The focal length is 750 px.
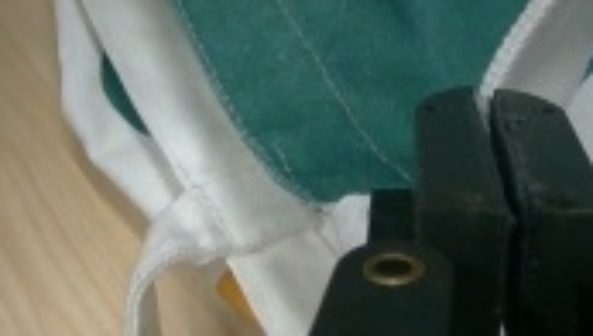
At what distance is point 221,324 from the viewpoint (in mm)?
212

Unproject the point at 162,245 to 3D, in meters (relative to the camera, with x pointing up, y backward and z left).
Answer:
(-0.018, -0.188, 0.031)

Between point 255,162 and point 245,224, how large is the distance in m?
0.02

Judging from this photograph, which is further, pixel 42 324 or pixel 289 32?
pixel 42 324

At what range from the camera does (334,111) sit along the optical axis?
18.3 cm

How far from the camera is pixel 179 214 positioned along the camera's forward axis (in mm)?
194

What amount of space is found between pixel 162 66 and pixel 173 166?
36 millimetres

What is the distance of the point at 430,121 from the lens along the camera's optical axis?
10.0 cm

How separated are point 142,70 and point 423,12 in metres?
0.09

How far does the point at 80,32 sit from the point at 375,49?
104 millimetres

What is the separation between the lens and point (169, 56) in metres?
0.23

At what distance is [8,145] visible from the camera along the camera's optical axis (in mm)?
258

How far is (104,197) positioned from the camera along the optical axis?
24.0cm

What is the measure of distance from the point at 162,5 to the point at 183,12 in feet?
0.10

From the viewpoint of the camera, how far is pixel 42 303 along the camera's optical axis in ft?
0.76

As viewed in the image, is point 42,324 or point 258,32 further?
point 42,324

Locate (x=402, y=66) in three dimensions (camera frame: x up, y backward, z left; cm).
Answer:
(2.4, -17.5, -2.6)

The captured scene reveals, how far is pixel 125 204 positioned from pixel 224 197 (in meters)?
0.05

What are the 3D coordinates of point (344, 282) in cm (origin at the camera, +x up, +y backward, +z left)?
(-1.0, -7.0, -0.5)

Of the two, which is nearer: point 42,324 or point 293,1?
point 293,1

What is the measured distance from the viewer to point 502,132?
3.64 inches
